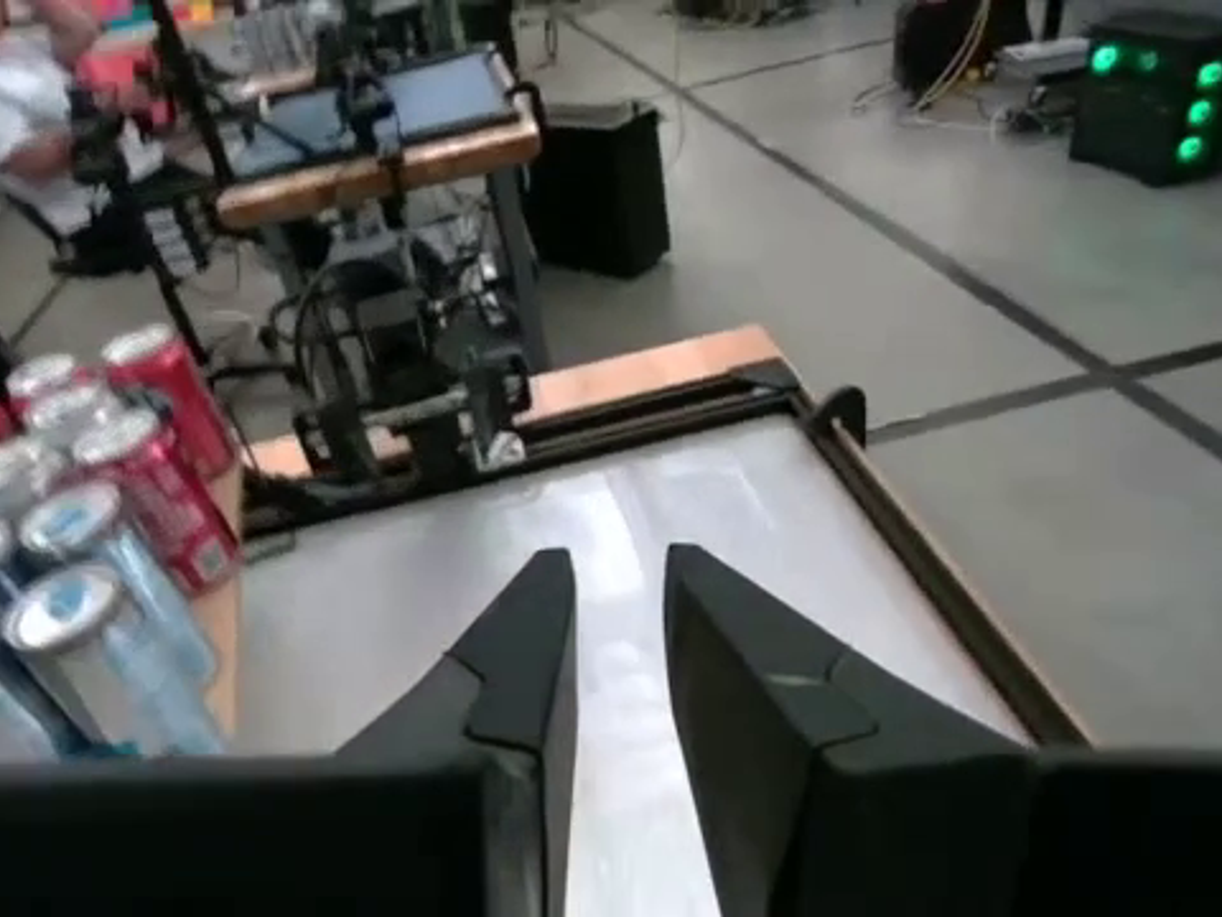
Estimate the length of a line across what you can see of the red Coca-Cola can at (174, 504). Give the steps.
Physical size ~ 13.0 cm
Edge pixels: (105, 424), (233, 573)
Size in the image = sqrt((233 - 105)**2 + (573 - 424)**2) = 196 px
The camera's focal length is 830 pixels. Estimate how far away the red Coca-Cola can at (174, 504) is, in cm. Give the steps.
Distance from the camera = focal length * physical size / size in the image = 830 * 13.0 / 196 = 55.1 cm
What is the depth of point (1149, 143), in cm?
280.0
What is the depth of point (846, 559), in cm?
68.6
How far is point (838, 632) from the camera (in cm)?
62.6
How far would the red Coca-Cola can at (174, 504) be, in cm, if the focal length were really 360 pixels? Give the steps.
Distance from the camera = focal length * physical size / size in the image = 360 * 13.0 / 196 = 23.9 cm
